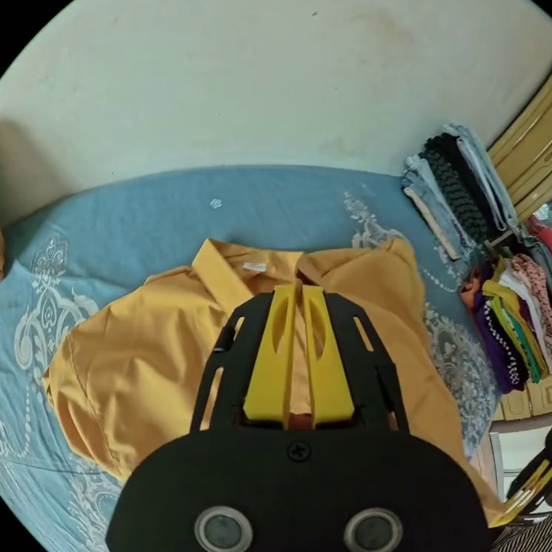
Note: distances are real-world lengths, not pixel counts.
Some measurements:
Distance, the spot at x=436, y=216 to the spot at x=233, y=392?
approximately 0.902 metres
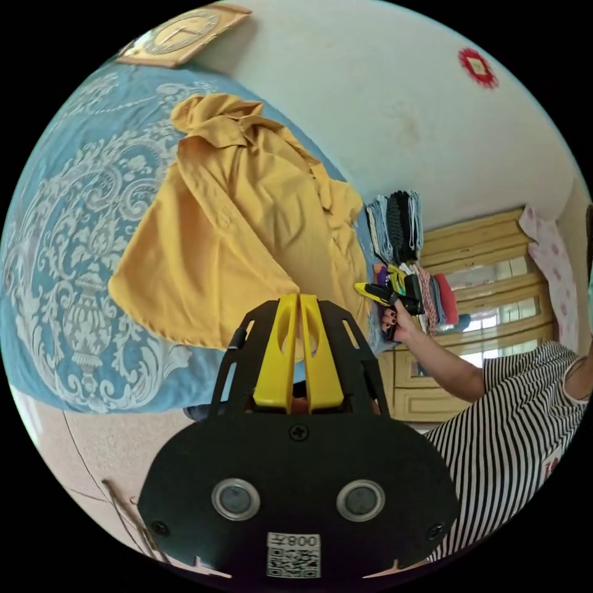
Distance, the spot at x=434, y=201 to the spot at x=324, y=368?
approximately 1.715 metres
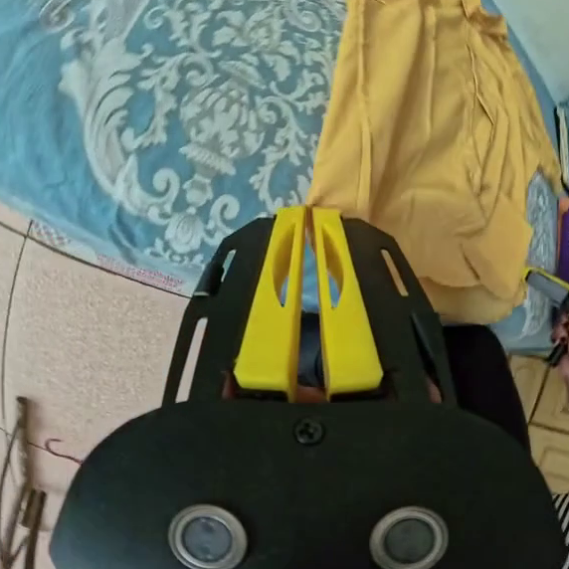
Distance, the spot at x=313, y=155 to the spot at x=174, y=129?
approximately 0.131 metres
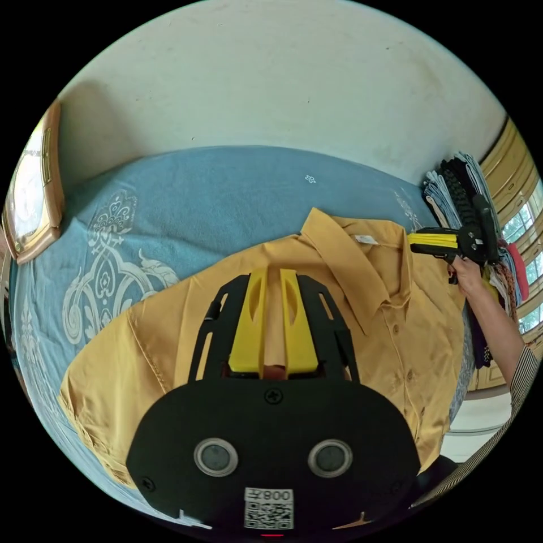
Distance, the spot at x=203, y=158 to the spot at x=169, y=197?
approximately 0.133 metres
